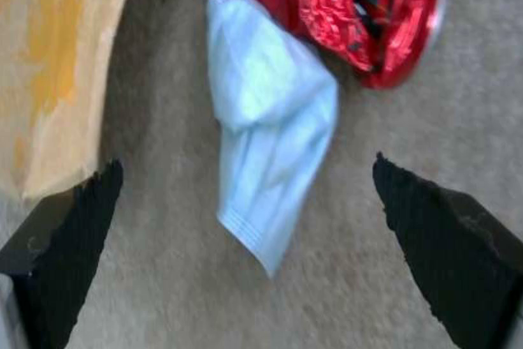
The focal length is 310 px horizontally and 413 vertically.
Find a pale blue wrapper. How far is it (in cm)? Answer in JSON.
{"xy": [266, 134], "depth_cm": 15.7}
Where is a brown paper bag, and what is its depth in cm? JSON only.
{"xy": [14, 59], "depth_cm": 14.0}
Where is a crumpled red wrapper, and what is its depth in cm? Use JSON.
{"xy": [332, 1], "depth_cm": 16.1}
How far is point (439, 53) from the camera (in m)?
0.19
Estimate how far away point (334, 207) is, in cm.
18.9
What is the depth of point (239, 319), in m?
0.19
